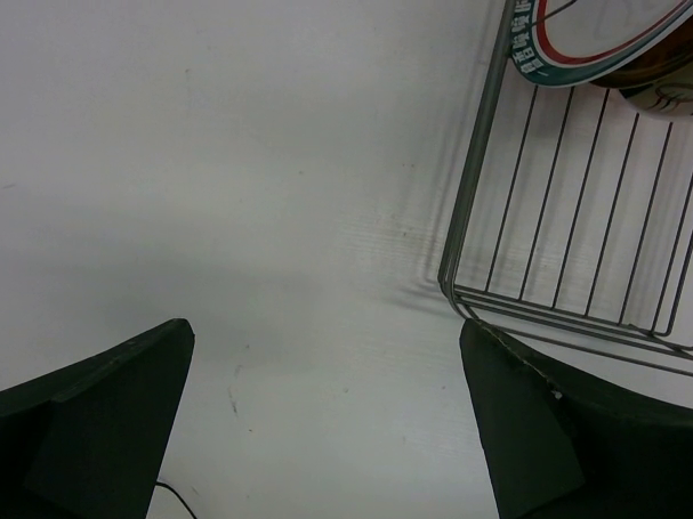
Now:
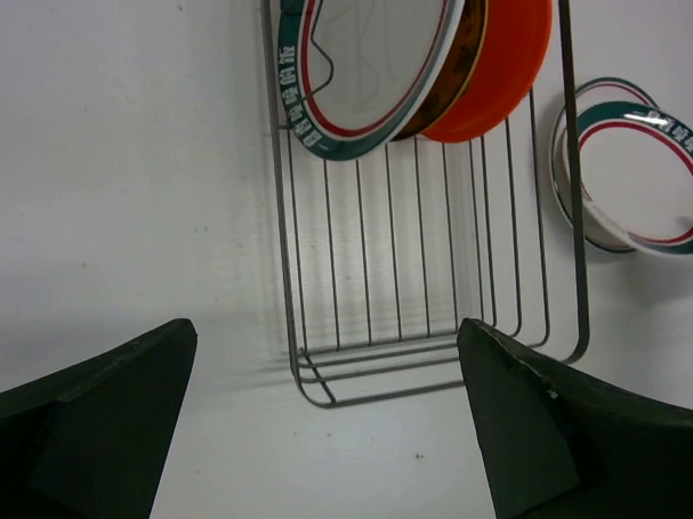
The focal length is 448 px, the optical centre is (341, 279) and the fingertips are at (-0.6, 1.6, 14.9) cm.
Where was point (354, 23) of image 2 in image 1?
out of view
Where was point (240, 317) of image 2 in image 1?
[399, 237]
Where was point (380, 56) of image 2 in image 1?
out of view
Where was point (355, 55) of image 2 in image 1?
out of view
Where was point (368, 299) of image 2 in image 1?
[530, 261]
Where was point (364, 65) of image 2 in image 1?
out of view
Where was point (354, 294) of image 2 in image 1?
[517, 252]
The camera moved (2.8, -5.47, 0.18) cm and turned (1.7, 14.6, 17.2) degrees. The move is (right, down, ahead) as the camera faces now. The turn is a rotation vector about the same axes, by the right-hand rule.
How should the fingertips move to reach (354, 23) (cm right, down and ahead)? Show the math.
Same point in image 1: out of view, so can't triangulate
Depth ≈ 31.0 cm
Right of the camera ≈ 0.9 cm
Down from the camera ≈ -18.0 cm
Offset = (right, down, depth) - fingertips = (0.9, -18.0, 31.0) - (-0.6, 1.6, 14.9) = (1.5, -19.6, 16.1) cm
Between the fingers? no
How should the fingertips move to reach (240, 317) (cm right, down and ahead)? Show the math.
Same point in image 1: (399, 237)
Lens distortion: small
Without the rotation = (399, 237) rotated by (-1.7, -14.6, -17.2) degrees = (273, 252)
Disparity in y = 252 - 317 = -65 px
Pixels from centre = 252 - 279 = -27 px
Depth = (focal length × move down - pixels from centre × move ahead) / disparity = (448 × (-5.47) - (-27) × 0.18) / (-65) = (-2450.56 - (-4.86)) / (-65) = -2445.7 / (-65) = 37.6 cm
Right of the camera = (x - centre x) × depth / focal length = (240 - 341) × 37.6 / 448 = -8.5 cm
Down from the camera = (y - centre y) × depth / focal length = (317 - 279) × 37.6 / 448 = 3.2 cm
Offset = (right, down, depth) - fingertips = (-8.5, 3.2, 37.6) - (-0.6, 1.6, 14.9) = (-7.9, 1.6, 22.7) cm
Between the fingers? no
